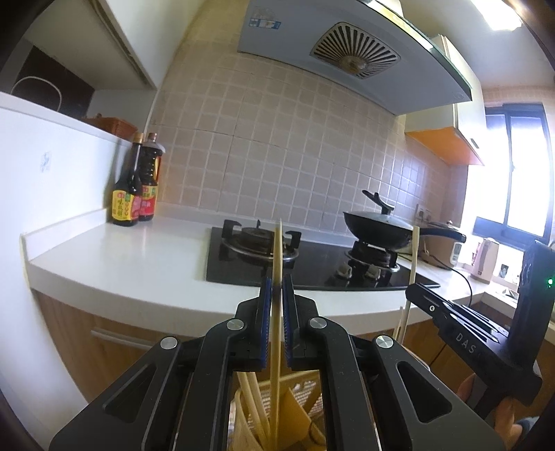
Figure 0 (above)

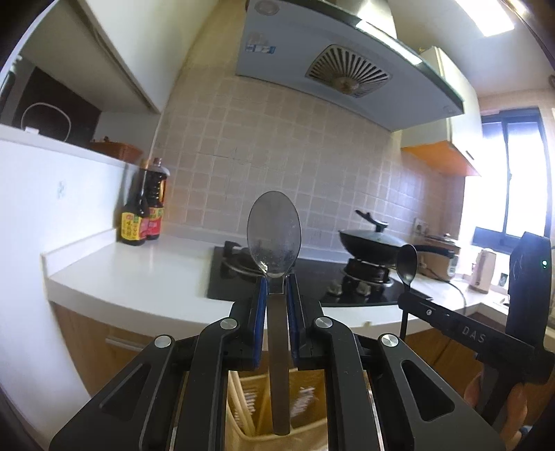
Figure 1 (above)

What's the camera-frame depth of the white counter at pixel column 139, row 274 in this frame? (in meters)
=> 0.389 meters
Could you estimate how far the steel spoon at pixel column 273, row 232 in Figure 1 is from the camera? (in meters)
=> 0.141 meters
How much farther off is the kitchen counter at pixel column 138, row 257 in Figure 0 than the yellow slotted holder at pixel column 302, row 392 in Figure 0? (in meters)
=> 0.200 meters
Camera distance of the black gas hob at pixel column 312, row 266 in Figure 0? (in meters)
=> 0.532 meters
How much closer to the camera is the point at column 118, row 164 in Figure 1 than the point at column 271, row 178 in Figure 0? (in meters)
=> 0.356 meters
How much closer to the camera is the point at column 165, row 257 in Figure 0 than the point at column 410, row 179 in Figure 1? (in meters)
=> 0.700 meters
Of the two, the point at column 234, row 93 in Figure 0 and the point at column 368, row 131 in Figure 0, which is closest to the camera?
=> the point at column 234, row 93 in Figure 0
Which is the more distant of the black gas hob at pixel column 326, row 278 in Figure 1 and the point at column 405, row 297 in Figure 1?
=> the black gas hob at pixel column 326, row 278 in Figure 1
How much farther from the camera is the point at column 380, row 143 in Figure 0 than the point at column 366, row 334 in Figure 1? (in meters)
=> 0.552 meters
